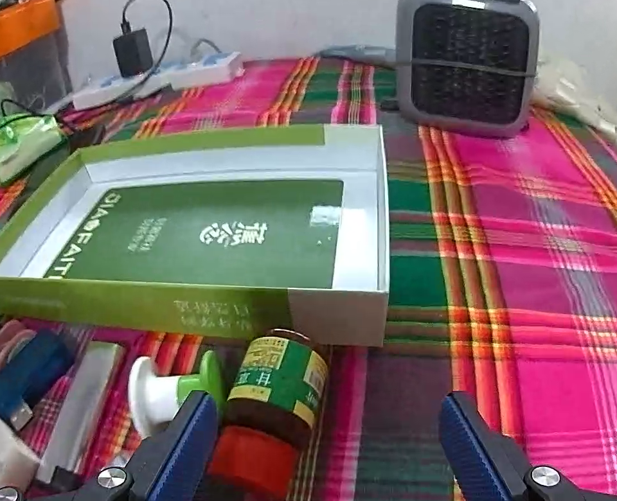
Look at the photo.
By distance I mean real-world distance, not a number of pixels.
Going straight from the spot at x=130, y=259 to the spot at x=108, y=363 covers 0.077 m.
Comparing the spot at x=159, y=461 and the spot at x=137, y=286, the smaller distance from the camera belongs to the spot at x=159, y=461.
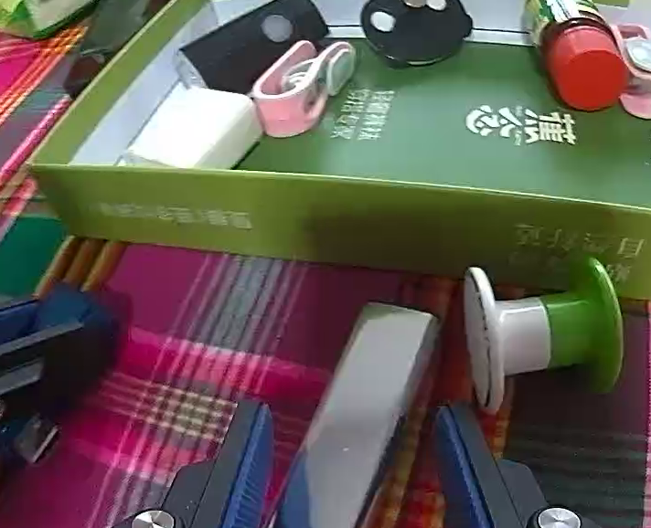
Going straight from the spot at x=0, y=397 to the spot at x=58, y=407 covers 0.040 m.
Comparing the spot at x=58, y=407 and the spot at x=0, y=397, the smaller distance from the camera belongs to the spot at x=0, y=397.
